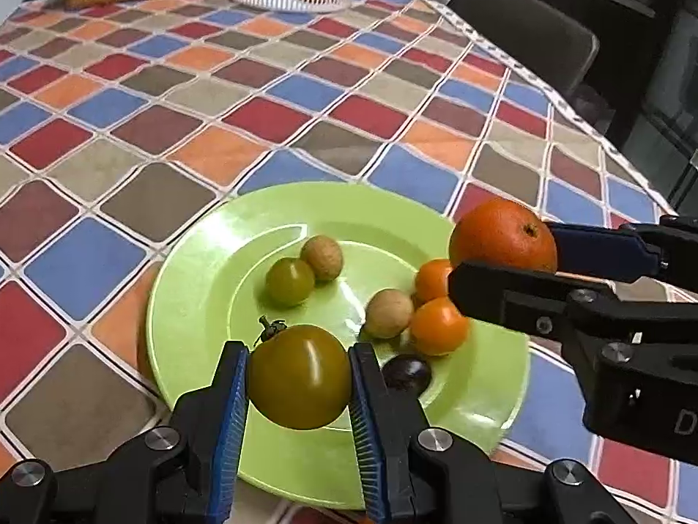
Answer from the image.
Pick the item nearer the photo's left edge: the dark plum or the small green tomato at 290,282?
The small green tomato
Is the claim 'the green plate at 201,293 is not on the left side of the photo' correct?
No
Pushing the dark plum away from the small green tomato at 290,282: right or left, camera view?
Right
